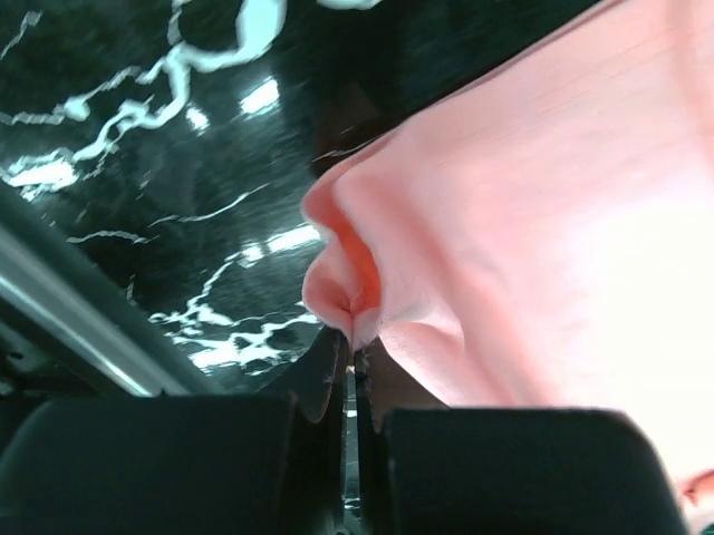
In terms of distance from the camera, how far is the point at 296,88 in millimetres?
147

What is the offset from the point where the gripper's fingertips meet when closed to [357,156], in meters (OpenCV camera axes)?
(0.002, -0.063, 0.016)

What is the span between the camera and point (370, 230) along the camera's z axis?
0.164 metres

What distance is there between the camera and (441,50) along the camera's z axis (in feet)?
0.463

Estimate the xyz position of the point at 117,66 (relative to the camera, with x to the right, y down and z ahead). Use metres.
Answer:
(-0.077, -0.066, 0.138)

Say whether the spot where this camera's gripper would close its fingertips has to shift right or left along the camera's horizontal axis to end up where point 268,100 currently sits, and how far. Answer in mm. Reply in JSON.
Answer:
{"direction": "left", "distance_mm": 29}

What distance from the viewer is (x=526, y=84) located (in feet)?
0.486

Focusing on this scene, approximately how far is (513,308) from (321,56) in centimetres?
14.3

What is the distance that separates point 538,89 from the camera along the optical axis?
149mm

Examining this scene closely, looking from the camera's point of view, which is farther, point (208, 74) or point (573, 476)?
point (208, 74)

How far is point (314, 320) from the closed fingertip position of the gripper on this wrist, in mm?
83

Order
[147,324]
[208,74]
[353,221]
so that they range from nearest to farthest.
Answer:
[208,74] → [353,221] → [147,324]

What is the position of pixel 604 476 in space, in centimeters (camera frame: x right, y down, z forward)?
(1.7, 1.5, 3.1)

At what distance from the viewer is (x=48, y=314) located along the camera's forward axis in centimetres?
21.6

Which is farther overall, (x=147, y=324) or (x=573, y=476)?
(x=147, y=324)

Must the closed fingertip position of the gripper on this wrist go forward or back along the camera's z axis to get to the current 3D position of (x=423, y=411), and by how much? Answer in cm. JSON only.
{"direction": "back", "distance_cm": 11.5}

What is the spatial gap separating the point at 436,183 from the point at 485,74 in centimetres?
4.2

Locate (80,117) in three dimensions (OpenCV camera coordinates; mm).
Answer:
(-96, -53, 149)

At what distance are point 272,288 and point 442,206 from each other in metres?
0.090

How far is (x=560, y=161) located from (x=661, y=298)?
0.107 metres

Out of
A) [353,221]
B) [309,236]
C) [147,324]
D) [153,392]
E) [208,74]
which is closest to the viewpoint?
[208,74]

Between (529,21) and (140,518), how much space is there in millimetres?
160

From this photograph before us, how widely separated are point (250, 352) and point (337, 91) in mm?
154

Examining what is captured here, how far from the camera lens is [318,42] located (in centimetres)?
13.7

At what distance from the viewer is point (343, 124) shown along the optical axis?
156 mm

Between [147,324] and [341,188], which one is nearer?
[341,188]

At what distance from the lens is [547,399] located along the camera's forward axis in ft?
0.808
